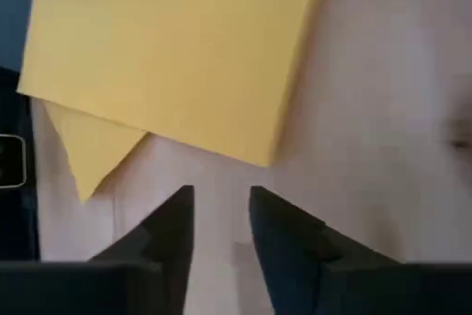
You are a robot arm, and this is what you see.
move to the yellow sheet near x=164, y=57 in tool frame	left by 2.9 cm; up by 4.7 cm; forward by 6.5 cm
